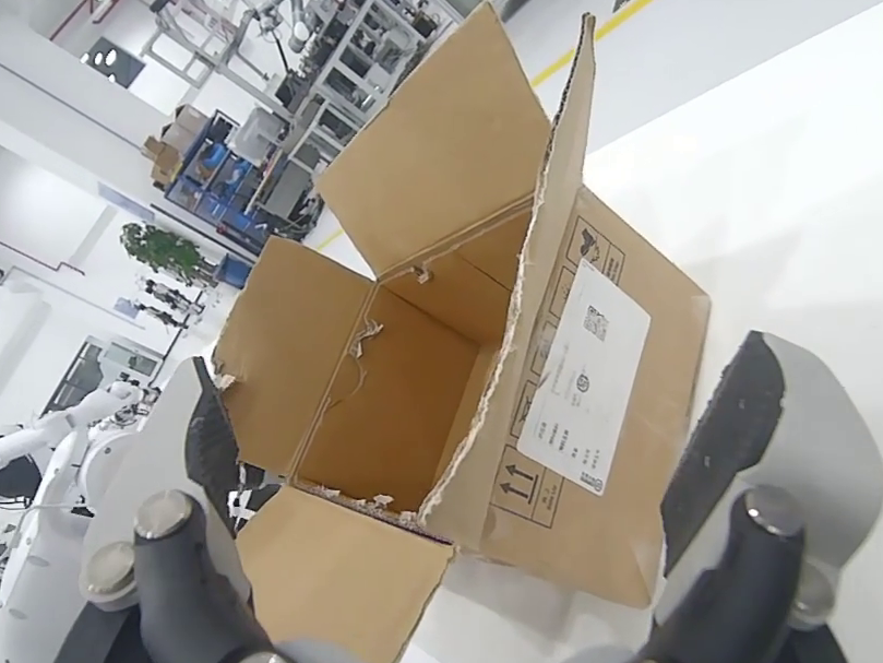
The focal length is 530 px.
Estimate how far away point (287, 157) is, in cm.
539.0
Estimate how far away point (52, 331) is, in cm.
622.5
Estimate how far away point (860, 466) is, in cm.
7.7
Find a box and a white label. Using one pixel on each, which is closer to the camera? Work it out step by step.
Box: pixel (403, 410), depth ≈ 57.7 cm
White label: pixel (577, 410), depth ≈ 30.8 cm
Depths: 30.8 < 57.7
Answer: white label
